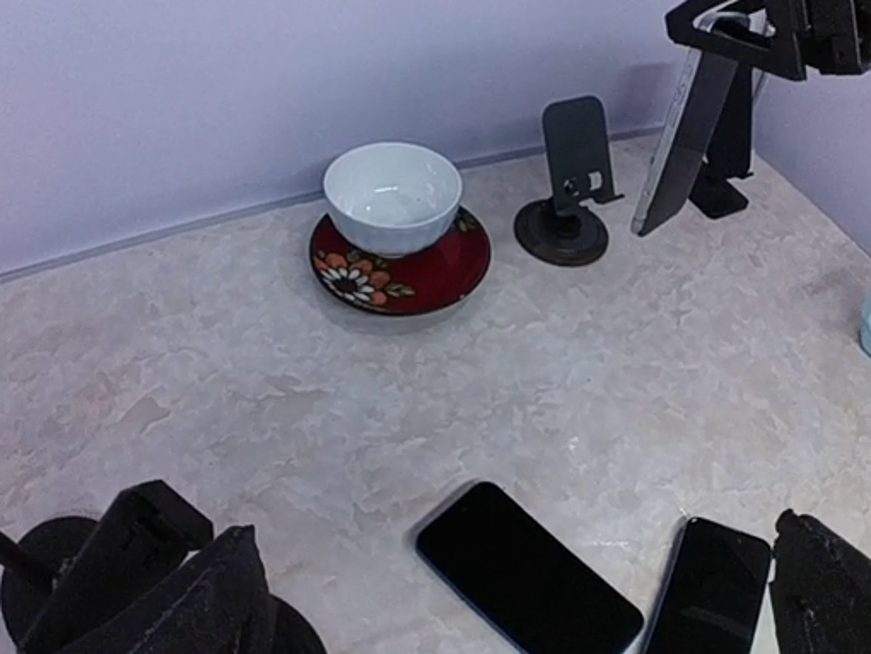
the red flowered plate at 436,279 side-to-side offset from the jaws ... left by 6.5 centimetres
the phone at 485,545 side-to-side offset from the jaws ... left by 1.7 centimetres
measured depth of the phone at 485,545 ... 35.5 centimetres
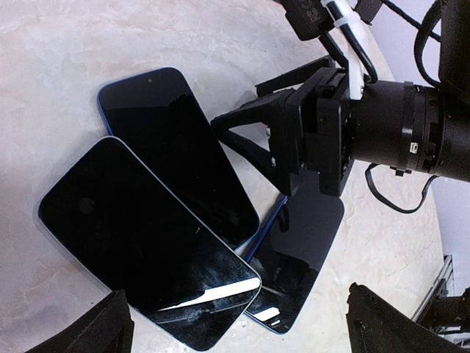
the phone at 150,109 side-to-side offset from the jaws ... left by 6.1 centimetres
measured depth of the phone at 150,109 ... 17.3 centimetres
